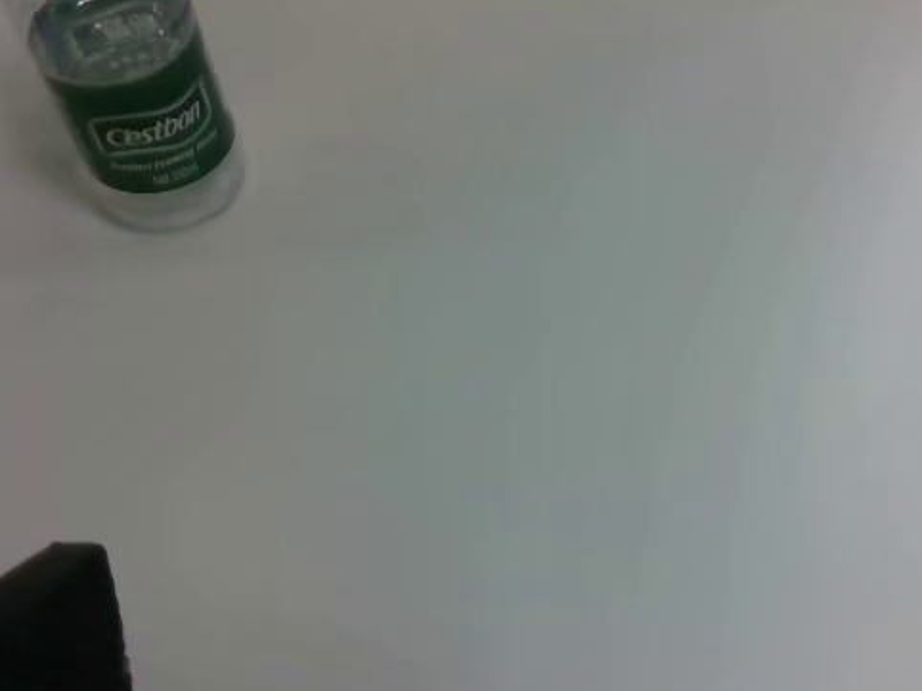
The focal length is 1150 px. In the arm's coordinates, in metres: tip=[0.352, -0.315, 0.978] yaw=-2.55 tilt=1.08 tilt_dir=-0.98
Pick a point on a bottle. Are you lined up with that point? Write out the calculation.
Bottle: pixel (132, 104)
Spot straight below the gripper: below the image
Gap right in the image: about -0.143 m
Gap up in the image: about 0.239 m
Image right, in the arm's axes = (cos(yaw), sin(yaw)) = (cos(-2.55), sin(-2.55)) = (-0.830, -0.558)
Image up, in the arm's axes = (-sin(yaw), cos(yaw)) = (0.558, -0.830)
Move = gap right * image right + gap up * image up = -0.143 * (-0.830, -0.558) + 0.239 * (0.558, -0.830) = (0.252, -0.119) m
New position = tip + move = (0.352, -0.315) + (0.252, -0.119) = (0.604, -0.434) m
Distance to move = sqrt(0.252^2 + (-0.119)^2) = 0.279 m
Lined up (within 0.02 m)? 0.279 >= 0.02, so no
